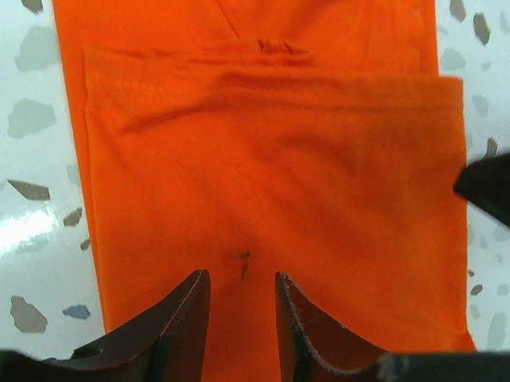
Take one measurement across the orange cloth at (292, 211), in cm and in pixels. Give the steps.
Physical size ≈ 21.2 cm
Opposite edges: (89, 219), (463, 205)
Apparent size = √((463 − 89)² + (219 − 205)²) = 374 px
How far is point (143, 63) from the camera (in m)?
0.173
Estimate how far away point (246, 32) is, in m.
0.188
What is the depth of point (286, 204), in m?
0.191
